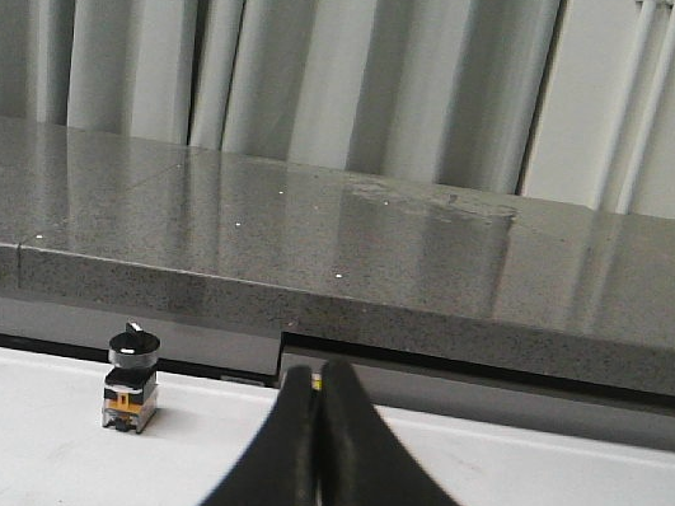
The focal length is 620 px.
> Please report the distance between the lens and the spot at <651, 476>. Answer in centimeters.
Approximately 50.9 cm
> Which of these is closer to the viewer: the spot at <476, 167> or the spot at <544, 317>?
The spot at <544, 317>
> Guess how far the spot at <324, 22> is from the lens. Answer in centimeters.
Approximately 109.8 cm
